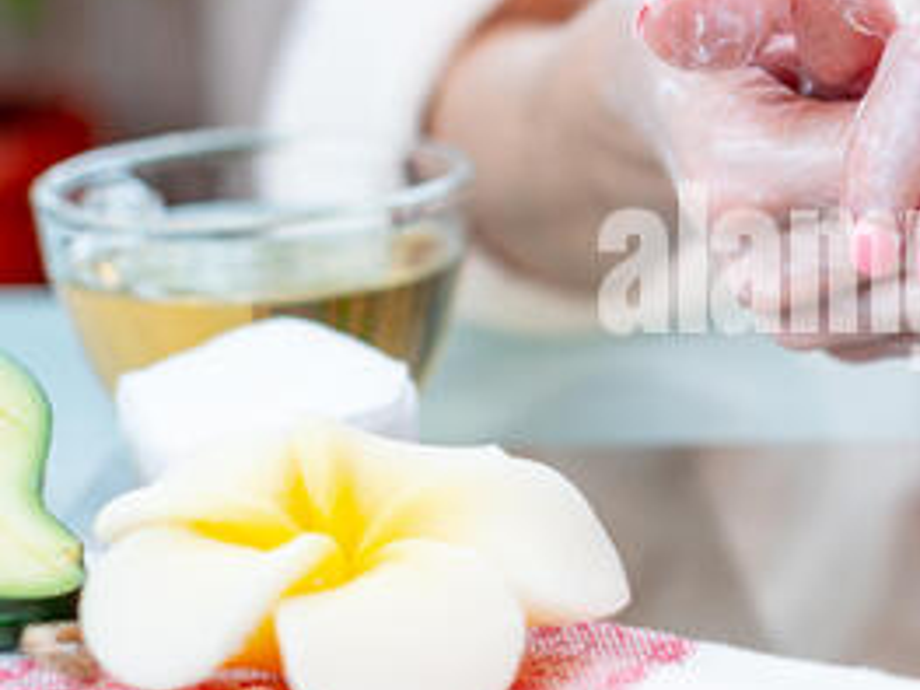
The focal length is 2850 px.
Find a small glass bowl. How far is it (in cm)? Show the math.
Pixel: (253, 239)
Endpoints: (43, 246), (463, 232)
Span in the image = sqrt((463 - 43)**2 + (246 - 232)**2) = 420 px
Physical span ~ 10.5 cm
Distance from the camera = focal length * physical span / span in the image = 2850 * 10.5 / 420 = 71.2 cm
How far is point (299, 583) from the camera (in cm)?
52.4
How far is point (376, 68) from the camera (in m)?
0.92
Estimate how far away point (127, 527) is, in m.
0.54
